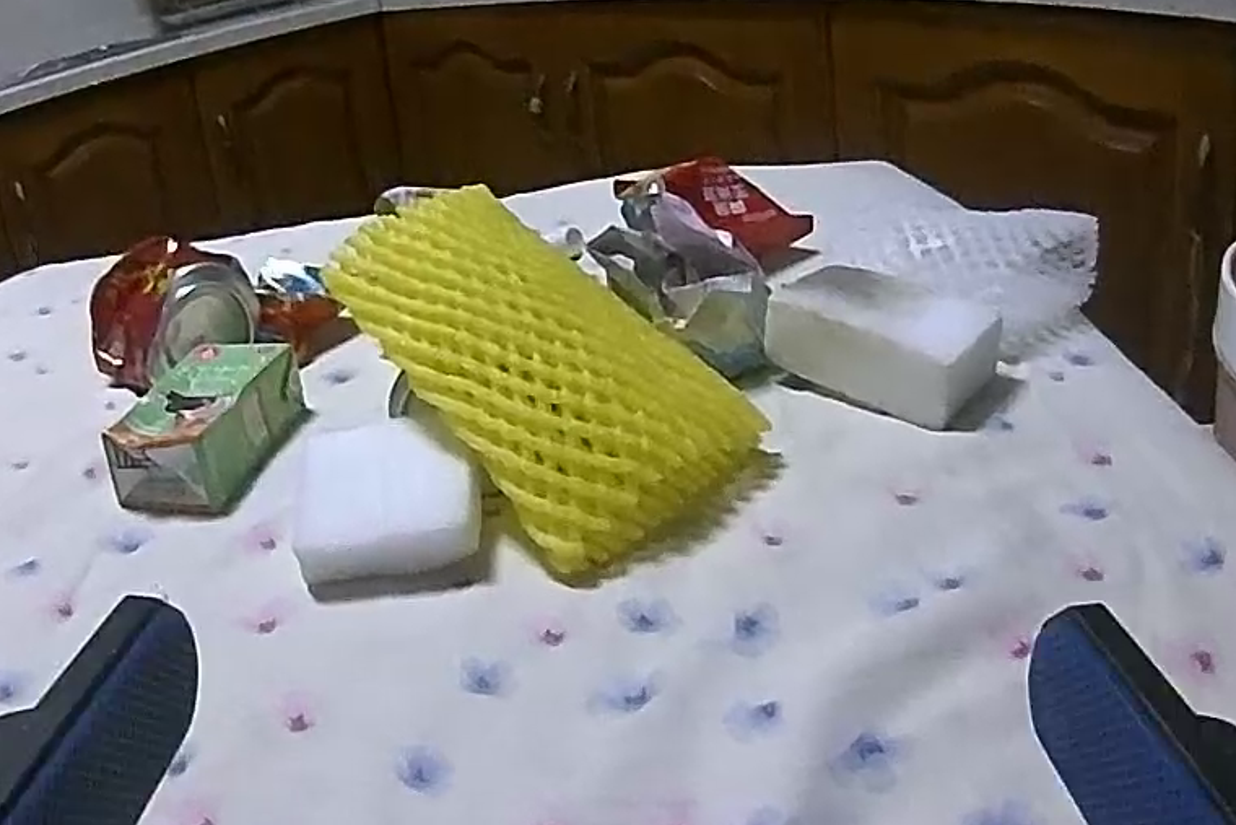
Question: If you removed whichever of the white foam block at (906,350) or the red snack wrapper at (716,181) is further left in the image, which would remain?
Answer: the white foam block

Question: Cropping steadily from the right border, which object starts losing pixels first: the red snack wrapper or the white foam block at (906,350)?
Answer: the white foam block

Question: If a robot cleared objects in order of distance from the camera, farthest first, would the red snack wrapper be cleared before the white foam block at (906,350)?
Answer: yes

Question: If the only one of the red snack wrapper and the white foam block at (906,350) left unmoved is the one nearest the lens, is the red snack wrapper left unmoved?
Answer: no

